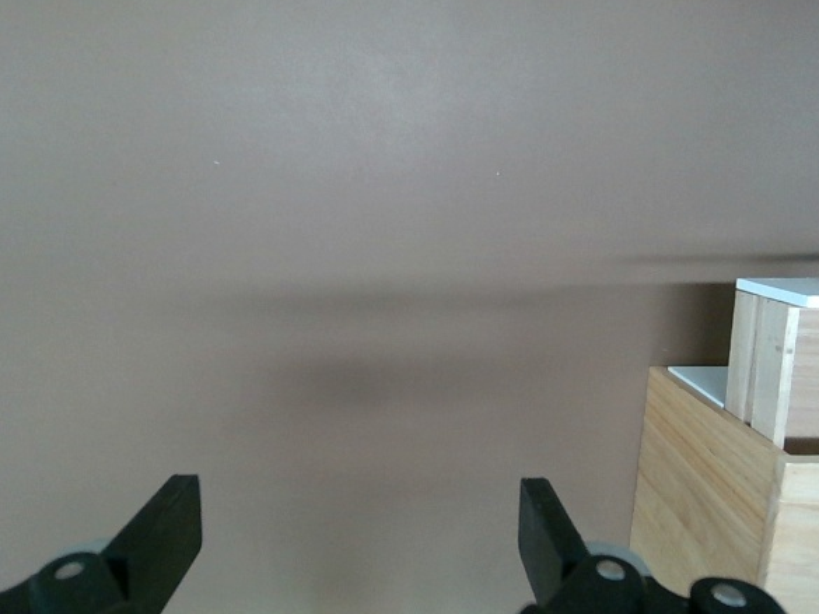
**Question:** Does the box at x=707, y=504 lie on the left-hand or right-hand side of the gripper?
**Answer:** right

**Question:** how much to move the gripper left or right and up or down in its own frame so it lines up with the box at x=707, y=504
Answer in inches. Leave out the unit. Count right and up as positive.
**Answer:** 11.3, -6.3

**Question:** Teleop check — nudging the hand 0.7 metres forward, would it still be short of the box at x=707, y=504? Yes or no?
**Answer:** No

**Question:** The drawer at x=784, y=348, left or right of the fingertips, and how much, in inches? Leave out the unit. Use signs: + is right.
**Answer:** 11.8

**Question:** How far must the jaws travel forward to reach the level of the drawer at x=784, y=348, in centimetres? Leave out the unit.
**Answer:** 23.8

